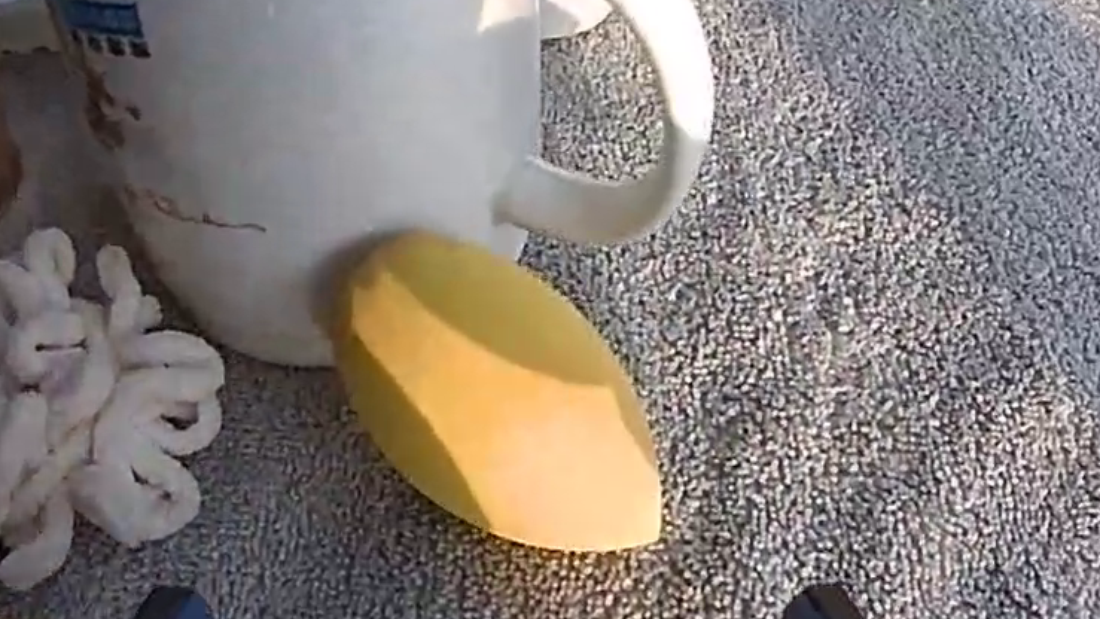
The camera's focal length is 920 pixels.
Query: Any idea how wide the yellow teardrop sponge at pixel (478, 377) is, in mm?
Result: 37 millimetres
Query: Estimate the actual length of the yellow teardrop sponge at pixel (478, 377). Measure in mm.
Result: 64 millimetres
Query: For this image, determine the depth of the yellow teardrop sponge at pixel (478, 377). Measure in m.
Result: 0.137 metres
